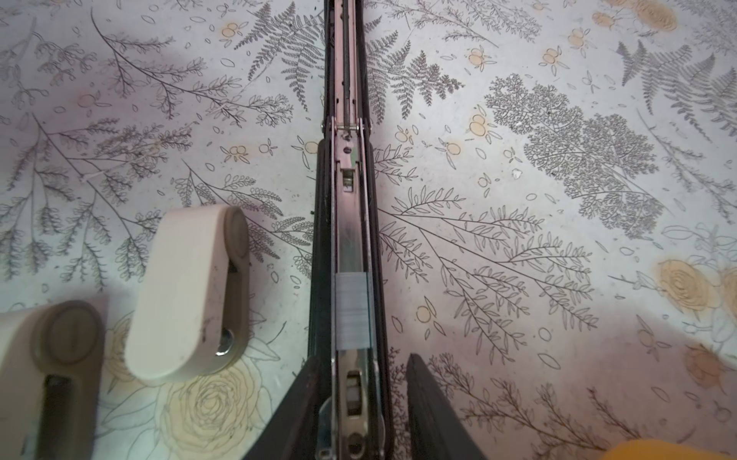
Q: Where in the image do you see the staples, and how far from the camera (in cm)? (Use "None" if it's out of view.)
A: [350, 311], 9.4cm
Q: Find an opened black stapler and give the pixel. (Use "None" if it's out of view.)
A: [346, 159]
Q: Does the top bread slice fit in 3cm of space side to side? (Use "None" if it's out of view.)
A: None
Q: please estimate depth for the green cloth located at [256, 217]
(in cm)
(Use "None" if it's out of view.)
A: None
